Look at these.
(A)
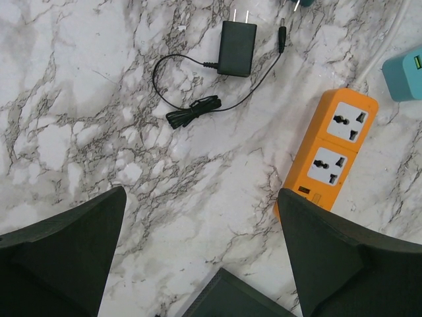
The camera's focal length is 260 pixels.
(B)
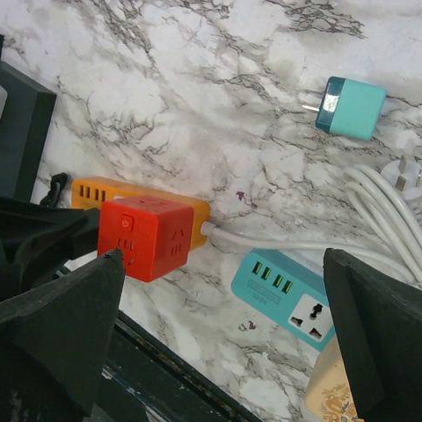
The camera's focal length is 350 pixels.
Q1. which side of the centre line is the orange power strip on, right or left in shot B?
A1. left

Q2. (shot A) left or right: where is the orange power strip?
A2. right

